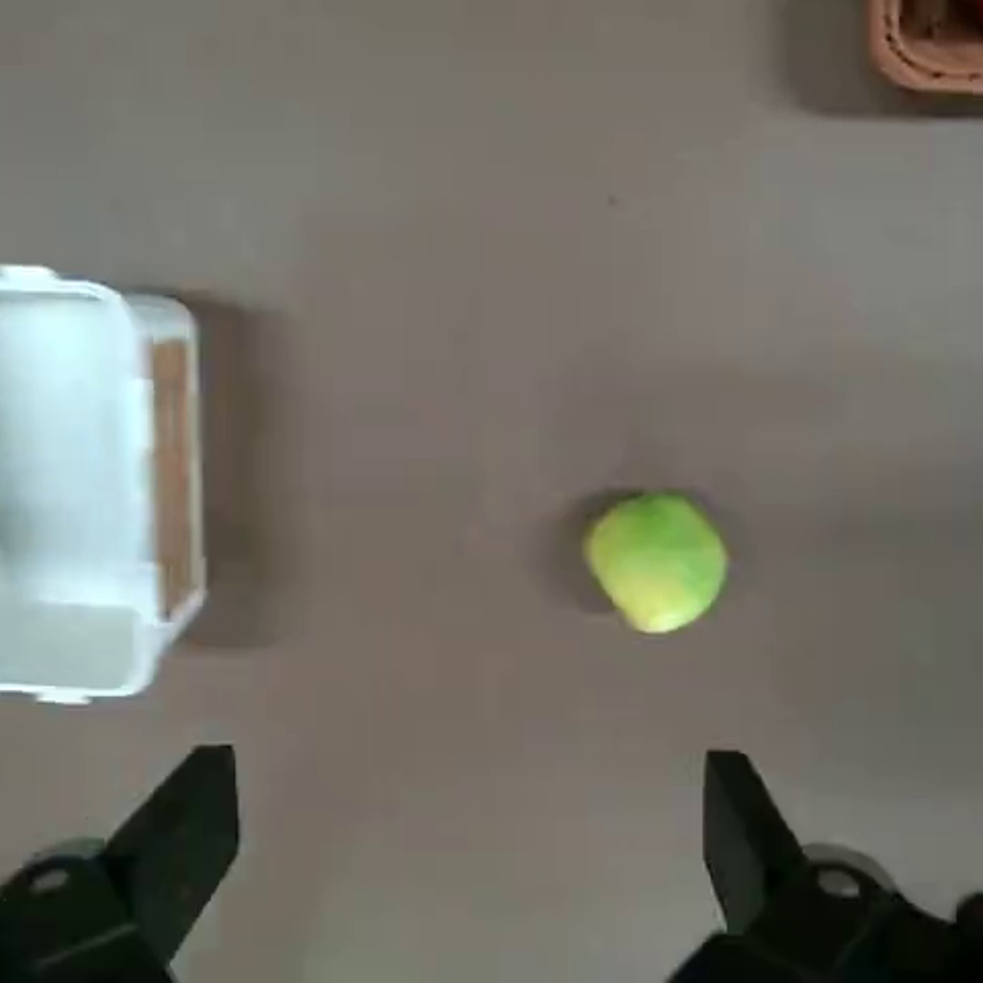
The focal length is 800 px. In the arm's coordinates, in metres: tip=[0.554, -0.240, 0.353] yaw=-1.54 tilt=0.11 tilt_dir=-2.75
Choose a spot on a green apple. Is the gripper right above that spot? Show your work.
Green apple: at (658, 553)
Going straight down, the gripper lands at: (492, 456)
Gap right in the picture ~ 0.095 m
Gap up in the picture ~ -0.047 m
Picture right, in the arm's axes = (cos(yaw), sin(yaw)) = (cos(-1.54), sin(-1.54)) = (0.031, -1.000)
Picture up, in the arm's axes = (-sin(yaw), cos(yaw)) = (1.000, 0.031)
Move = gap right * picture right + gap up * picture up = 0.095 * (0.031, -1.000) + (-0.047) * (1.000, 0.031) = (-0.044, -0.096) m
New position = tip + move = (0.554, -0.240) + (-0.044, -0.096) = (0.510, -0.336) m
Distance to move = sqrt((-0.044)**2 + (-0.096)**2) = 0.106 m
Lined up (within 0.02 m)? 0.106 >= 0.02, so no
